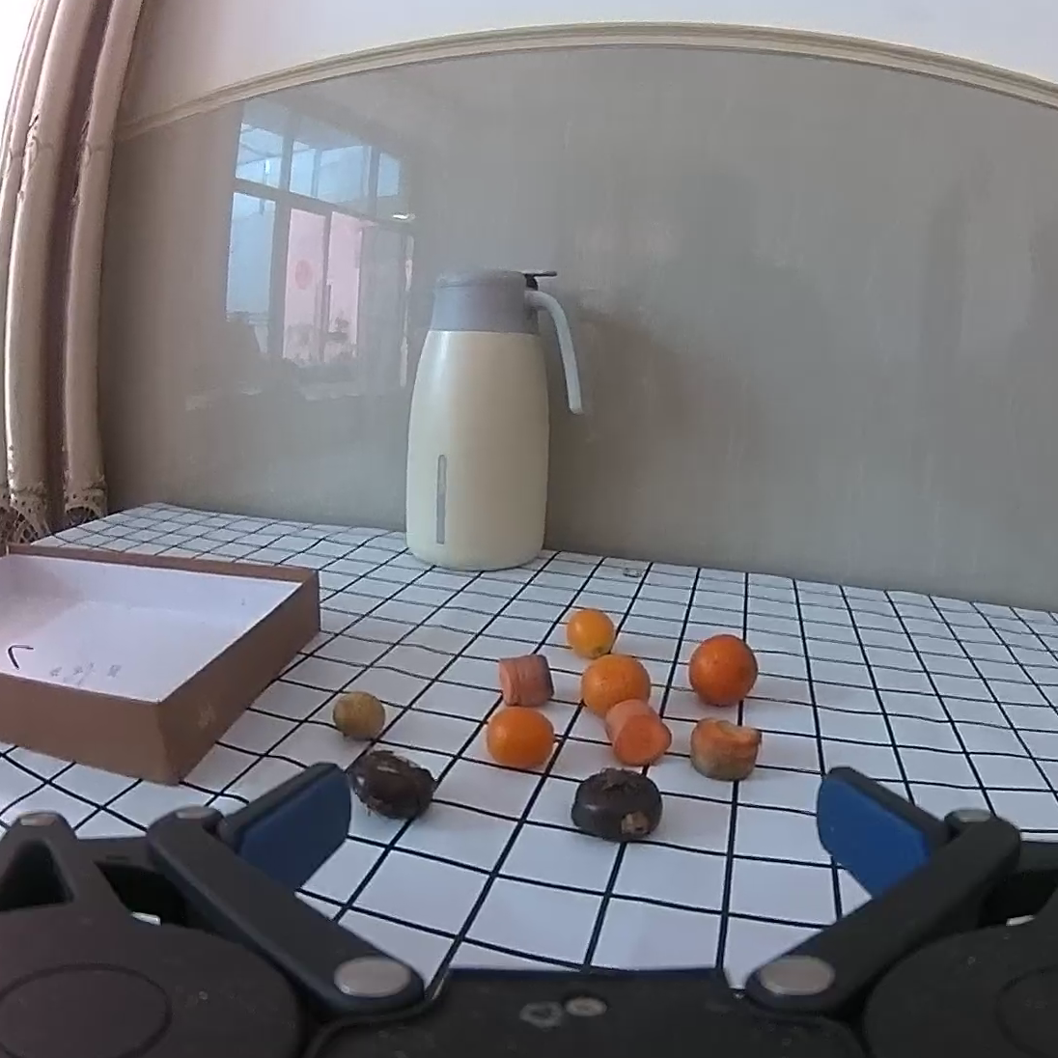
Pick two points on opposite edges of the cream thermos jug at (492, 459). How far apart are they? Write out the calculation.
Real size ≈ 27.0 cm
Opposite edges: (486, 568), (504, 270)
Apparent size = √((504 − 486)² + (568 − 270)²) = 299 px
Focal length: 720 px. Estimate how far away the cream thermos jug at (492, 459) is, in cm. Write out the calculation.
Depth = focal length × real size / apparent size = 720 × 27.0 / 299 = 65.0 cm
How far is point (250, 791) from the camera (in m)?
0.310
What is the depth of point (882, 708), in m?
0.444
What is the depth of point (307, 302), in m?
0.730
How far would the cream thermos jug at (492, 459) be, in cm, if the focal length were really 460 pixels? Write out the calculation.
Depth = focal length × real size / apparent size = 460 × 27.0 / 299 = 41.5 cm
